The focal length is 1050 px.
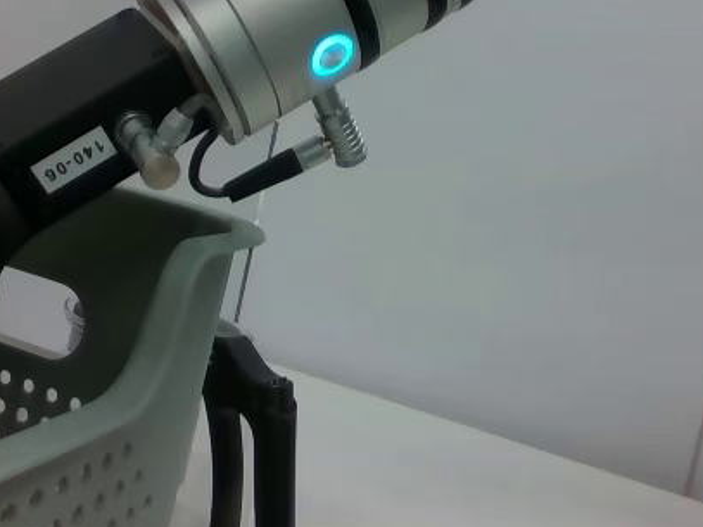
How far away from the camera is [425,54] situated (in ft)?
2.815

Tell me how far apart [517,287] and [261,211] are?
0.750 ft

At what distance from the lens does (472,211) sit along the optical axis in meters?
0.862

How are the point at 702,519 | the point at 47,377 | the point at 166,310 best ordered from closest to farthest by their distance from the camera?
1. the point at 166,310
2. the point at 47,377
3. the point at 702,519

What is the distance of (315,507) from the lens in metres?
0.633

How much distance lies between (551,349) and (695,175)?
17.4 cm

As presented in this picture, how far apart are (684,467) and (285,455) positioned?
1.548ft

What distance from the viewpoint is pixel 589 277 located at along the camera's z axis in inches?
33.13

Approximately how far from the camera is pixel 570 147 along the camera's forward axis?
2.737 ft

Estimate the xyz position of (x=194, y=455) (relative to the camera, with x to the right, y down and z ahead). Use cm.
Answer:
(-9.7, 11.9, 65.5)

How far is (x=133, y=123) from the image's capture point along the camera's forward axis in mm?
285

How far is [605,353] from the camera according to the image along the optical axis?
0.844m

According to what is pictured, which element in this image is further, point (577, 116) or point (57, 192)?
point (577, 116)

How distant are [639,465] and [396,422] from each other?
193mm

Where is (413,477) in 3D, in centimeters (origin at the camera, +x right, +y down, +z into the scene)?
(4.1, 14.4, 72.1)

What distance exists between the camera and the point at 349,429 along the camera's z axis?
2.591ft

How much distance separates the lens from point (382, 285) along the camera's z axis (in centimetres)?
89.1

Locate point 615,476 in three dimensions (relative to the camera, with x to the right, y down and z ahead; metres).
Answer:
(0.201, 0.162, 0.828)

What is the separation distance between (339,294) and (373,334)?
4.5 cm

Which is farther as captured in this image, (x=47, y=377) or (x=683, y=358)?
(x=683, y=358)

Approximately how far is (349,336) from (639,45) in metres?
0.332

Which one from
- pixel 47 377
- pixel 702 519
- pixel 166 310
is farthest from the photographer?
pixel 702 519

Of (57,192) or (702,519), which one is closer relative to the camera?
(57,192)
